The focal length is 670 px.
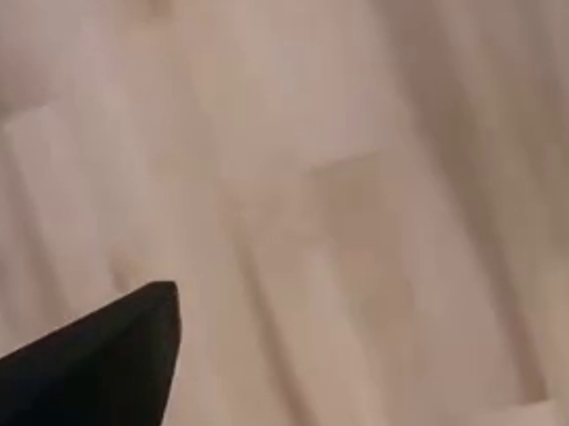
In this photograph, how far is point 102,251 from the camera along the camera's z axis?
422mm

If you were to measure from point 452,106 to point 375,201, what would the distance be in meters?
0.06

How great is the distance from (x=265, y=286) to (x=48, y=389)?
1.036 ft

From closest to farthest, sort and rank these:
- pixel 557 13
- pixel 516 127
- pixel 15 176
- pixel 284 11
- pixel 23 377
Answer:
pixel 23 377
pixel 557 13
pixel 516 127
pixel 284 11
pixel 15 176

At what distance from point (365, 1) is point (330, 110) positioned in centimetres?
5.9

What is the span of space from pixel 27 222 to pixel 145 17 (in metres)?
0.15

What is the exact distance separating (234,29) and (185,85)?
0.04 m

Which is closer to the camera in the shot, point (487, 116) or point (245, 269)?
point (487, 116)

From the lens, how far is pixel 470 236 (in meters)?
0.34

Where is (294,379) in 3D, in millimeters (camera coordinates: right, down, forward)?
(7, 96, 392)

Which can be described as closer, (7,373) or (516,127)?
(7,373)

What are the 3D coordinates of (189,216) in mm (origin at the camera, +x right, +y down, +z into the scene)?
(-53, 1, 396)

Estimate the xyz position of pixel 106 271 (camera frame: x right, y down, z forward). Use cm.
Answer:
(-10.7, 3.6, 42.4)

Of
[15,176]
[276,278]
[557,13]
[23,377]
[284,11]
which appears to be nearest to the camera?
[23,377]

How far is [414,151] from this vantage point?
1.118ft

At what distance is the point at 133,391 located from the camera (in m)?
0.09

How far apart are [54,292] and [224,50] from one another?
19.2cm

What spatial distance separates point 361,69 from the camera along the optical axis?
1.124 ft

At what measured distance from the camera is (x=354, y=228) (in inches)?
14.20

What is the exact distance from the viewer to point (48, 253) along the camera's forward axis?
1.432ft

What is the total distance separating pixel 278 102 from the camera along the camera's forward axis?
1.188 ft

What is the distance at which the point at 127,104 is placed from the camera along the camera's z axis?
1.299 feet

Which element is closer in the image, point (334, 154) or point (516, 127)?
point (516, 127)
